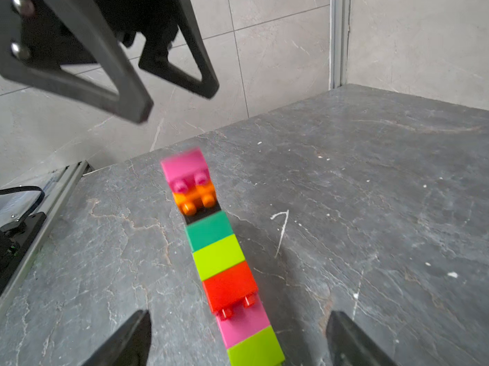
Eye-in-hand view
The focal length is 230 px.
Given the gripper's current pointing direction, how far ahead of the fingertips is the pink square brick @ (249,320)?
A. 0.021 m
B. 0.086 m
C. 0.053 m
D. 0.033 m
D.
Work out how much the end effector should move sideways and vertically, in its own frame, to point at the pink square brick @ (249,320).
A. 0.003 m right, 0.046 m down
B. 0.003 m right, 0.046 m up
A.
